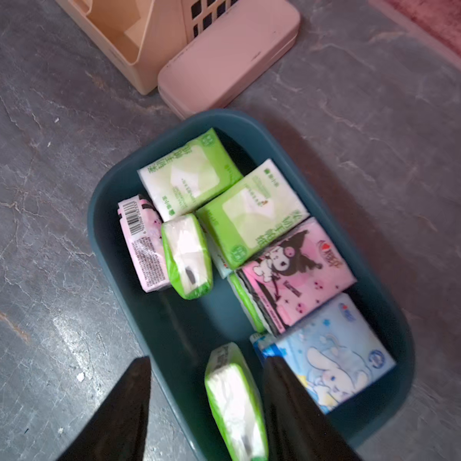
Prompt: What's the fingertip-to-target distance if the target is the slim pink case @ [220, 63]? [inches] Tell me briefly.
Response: The fingertips are 10.7 inches from the slim pink case @ [220, 63].

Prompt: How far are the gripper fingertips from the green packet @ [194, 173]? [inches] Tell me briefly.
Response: roughly 5.8 inches

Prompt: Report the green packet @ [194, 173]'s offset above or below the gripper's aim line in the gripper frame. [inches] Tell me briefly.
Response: Move 1.1 inches up.

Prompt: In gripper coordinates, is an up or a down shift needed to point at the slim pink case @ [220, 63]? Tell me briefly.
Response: Move up.

